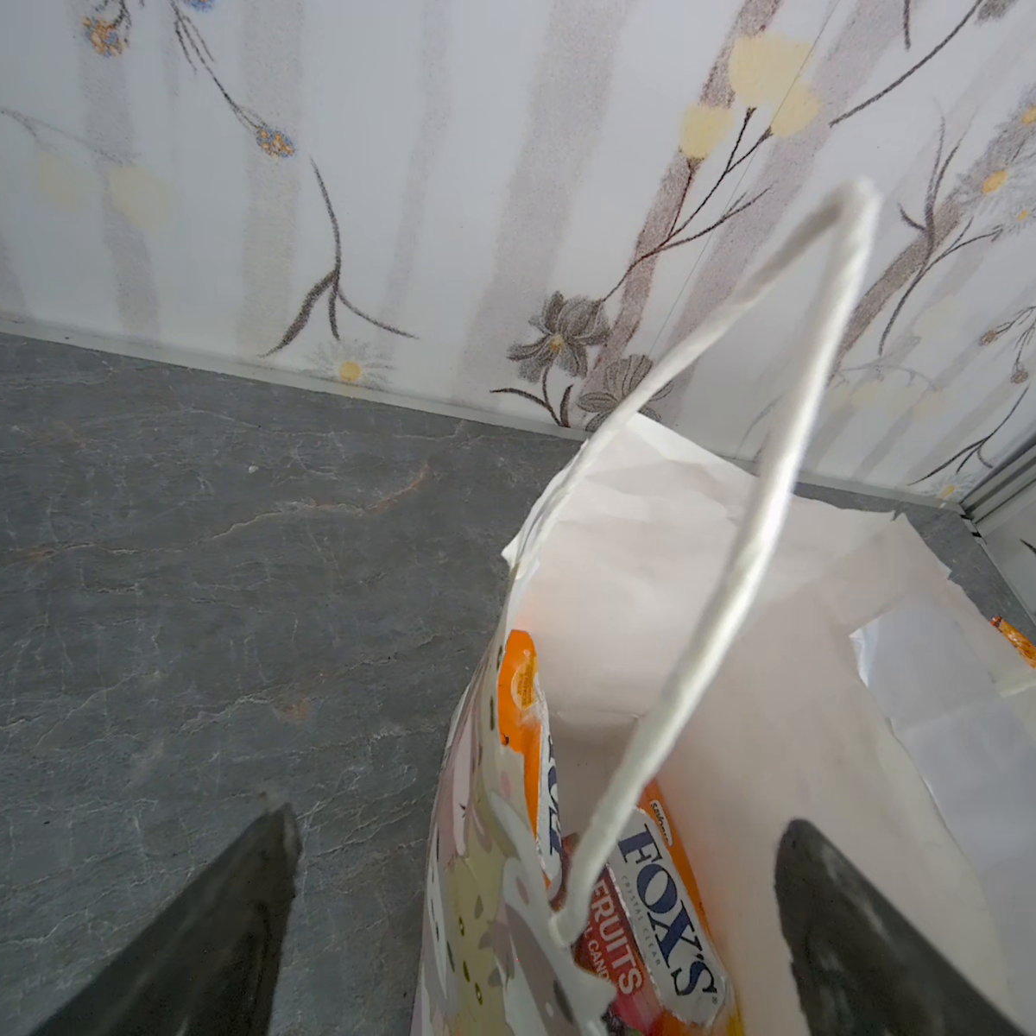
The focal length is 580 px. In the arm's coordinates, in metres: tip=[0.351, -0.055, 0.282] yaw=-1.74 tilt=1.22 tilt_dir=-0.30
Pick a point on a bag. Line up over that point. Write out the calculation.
Bag: at (889, 749)
Going straight down, the gripper lands at: (337, 994)
Offset right in the picture ≈ 0.168 m
Offset up in the picture ≈ 0.057 m
Picture right, in the arm's axes = (cos(yaw), sin(yaw)) = (cos(-1.74), sin(-1.74)) = (-0.168, -0.986)
Picture up, in the arm's axes = (-sin(yaw), cos(yaw)) = (0.986, -0.168)
Move = offset right × picture right + offset up × picture up = 0.168 × (-0.168, -0.986) + 0.057 × (0.986, -0.168) = (0.028, -0.175) m
New position = tip + move = (0.351, -0.055) + (0.028, -0.175) = (0.379, -0.230) m
Distance to move = √(0.028² + (-0.175)²) = 0.177 m
Lined up to begin with (within 0.02 m)? 0.177 ≥ 0.02, so no
